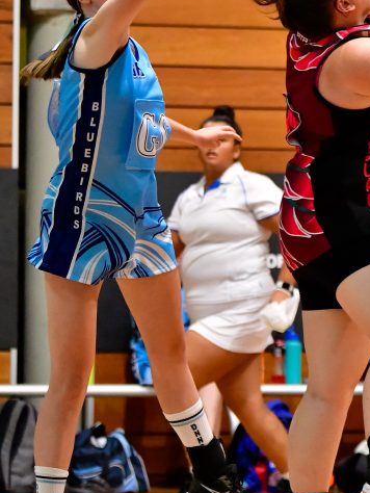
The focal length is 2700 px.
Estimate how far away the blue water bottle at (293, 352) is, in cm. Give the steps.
Edge pixels: (292, 327), (292, 385)
True size ≈ 35.0 cm
Apparent size = 385 − 327 = 58 px
Distance from the camera = focal length × true size / apparent size = 2700 × 35.0 / 58 = 1629.3 cm
